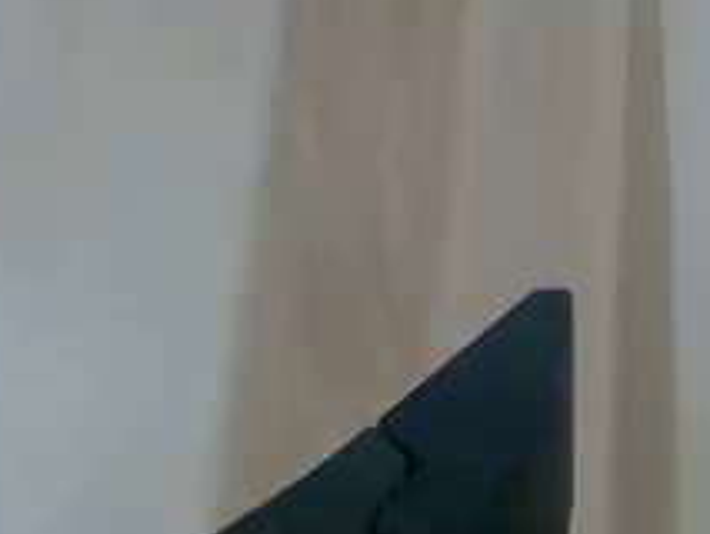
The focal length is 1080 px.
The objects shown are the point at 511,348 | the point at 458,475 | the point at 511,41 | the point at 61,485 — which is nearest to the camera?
the point at 458,475

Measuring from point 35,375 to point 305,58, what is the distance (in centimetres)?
9.6

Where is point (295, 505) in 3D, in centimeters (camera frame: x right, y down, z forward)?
(-0.3, 1.4, 6.8)

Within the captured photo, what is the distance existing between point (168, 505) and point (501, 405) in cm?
19.0

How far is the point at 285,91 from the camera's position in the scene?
0.907ft

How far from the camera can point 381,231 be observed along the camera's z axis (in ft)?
0.89

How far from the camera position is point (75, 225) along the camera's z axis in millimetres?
269

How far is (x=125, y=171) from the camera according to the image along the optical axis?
10.69 inches

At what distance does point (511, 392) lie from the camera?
0.267 feet

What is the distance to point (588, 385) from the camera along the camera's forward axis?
0.869 ft

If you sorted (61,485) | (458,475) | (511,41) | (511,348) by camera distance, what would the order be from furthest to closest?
(511,41) > (61,485) > (511,348) > (458,475)

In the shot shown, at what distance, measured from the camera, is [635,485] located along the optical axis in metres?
0.26

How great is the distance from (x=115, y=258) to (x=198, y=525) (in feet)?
0.21

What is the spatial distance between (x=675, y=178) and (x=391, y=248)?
0.251 feet

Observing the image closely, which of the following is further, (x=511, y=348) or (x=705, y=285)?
(x=705, y=285)

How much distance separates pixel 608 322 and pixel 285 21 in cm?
11.2

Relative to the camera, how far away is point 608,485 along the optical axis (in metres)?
0.26

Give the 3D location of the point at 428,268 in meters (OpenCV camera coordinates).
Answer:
(0.019, 0.000, 0.269)

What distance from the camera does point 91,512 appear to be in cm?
25.7

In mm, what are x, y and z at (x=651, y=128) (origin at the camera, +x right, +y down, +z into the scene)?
(78, -36, 278)

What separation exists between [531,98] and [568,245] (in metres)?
0.04

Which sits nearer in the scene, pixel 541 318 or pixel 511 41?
pixel 541 318

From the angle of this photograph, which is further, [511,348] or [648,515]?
[648,515]
